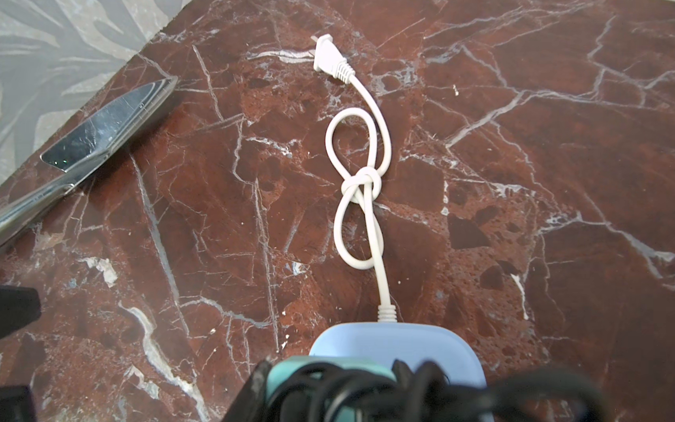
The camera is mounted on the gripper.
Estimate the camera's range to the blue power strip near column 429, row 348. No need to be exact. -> 132 mm
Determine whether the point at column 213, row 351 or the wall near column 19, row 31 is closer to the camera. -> The point at column 213, row 351
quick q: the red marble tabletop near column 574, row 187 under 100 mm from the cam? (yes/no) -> No
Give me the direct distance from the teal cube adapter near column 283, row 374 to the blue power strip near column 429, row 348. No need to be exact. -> 81 mm
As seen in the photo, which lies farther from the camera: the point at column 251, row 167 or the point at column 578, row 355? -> The point at column 251, row 167
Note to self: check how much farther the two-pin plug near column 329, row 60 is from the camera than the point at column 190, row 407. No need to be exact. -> 84 mm
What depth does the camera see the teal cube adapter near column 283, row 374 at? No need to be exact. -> 83 mm
